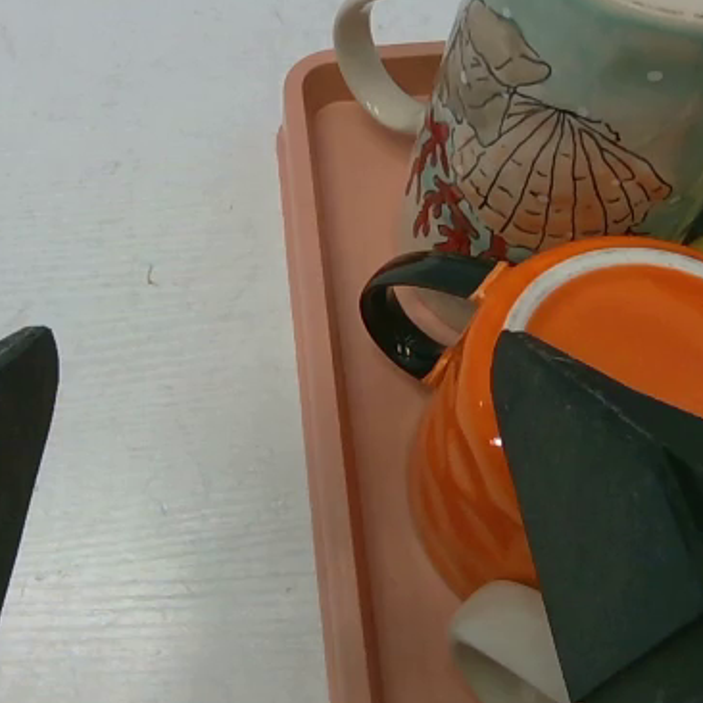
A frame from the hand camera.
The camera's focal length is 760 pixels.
Query: Suppose you trimmed away the left half of the picture. Would most of the upside-down orange ribbed ceramic mug near (659, 342) remain?
Result: Yes.
Query: Is the horizontal gap from the upside-down orange ribbed ceramic mug near (659, 342) to the right edge bigger than half the image width?
Result: No.
